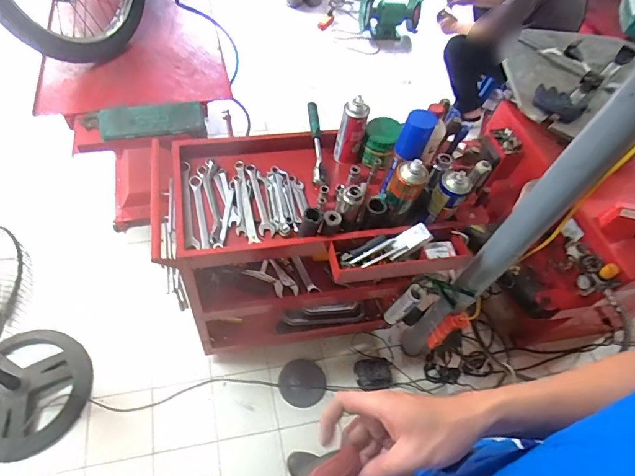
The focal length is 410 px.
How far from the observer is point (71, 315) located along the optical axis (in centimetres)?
134.9

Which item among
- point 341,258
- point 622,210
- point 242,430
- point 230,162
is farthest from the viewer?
point 242,430

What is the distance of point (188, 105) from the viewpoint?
110.9 cm

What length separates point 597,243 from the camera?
47.07 inches

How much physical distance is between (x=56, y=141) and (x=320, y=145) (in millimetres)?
1239

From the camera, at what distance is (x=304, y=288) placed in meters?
1.192

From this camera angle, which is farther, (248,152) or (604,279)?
(604,279)

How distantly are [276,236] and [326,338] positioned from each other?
2.034 ft

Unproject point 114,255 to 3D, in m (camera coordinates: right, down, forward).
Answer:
(-0.775, 0.067, 1.503)

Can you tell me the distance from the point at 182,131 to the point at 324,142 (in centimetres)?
38.8

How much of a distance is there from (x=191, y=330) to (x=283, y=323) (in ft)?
1.050

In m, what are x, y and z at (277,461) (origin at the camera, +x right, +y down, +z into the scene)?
(-0.126, 0.684, 1.254)

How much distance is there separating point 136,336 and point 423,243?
1.026 metres

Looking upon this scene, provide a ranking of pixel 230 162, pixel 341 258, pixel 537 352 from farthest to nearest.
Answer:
1. pixel 537 352
2. pixel 230 162
3. pixel 341 258

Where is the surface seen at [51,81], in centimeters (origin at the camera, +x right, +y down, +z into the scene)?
(-79.6, -46.8, 116.1)

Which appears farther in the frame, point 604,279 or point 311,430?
point 311,430

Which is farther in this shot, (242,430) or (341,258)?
(242,430)

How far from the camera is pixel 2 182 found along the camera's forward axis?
5.025 ft

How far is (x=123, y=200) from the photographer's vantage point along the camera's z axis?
1538mm

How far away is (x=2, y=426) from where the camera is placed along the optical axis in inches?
44.61

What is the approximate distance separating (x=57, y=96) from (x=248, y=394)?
43.19 inches

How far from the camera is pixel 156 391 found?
1.299 meters

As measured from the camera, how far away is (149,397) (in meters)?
1.286
